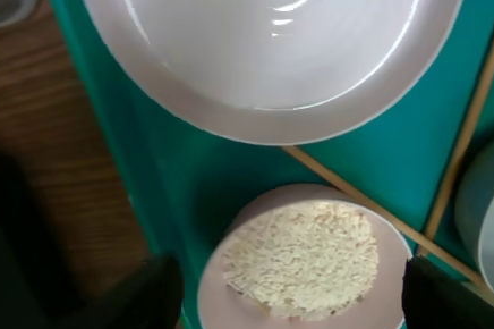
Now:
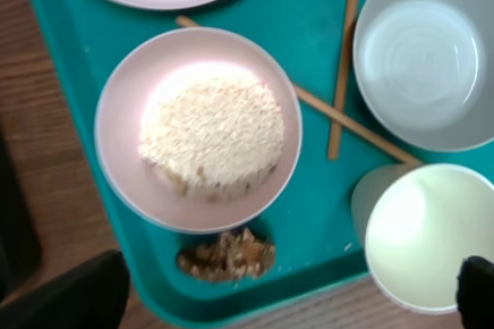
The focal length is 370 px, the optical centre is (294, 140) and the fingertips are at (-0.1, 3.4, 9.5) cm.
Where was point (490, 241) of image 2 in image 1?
out of view
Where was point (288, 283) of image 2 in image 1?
out of view
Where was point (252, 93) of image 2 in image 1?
[348, 224]
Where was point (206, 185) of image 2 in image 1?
[291, 308]
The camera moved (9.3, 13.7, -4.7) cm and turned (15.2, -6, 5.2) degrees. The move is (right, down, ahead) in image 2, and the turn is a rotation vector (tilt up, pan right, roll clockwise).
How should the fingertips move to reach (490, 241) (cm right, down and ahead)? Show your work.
Same point in image 1: out of view, so can't triangulate
Depth by eye ~ 19.1 cm
Right of the camera = (x - centre x) * depth / focal length = (490 - 294) * 19.1 / 370 = 10.1 cm
Down from the camera = (y - centre y) * depth / focal length = (241 - 140) * 19.1 / 370 = 5.2 cm
Offset = (right, down, depth) - fingertips = (10.1, 5.2, 19.1) - (-0.1, 3.4, 9.5) = (10.2, 1.8, 9.6) cm
Between the fingers? no
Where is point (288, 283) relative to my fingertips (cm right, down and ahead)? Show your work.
Same point in image 1: out of view, so can't triangulate
Depth by eye ~ 26.3 cm
Right of the camera = (x - centre x) * depth / focal length = (288 - 294) * 26.3 / 370 = -0.4 cm
Down from the camera = (y - centre y) * depth / focal length = (283 - 140) * 26.3 / 370 = 10.2 cm
Offset = (right, down, depth) - fingertips = (-0.4, 10.2, 26.3) - (-0.1, 3.4, 9.5) = (-0.3, 6.8, 16.8) cm
Between the fingers? no
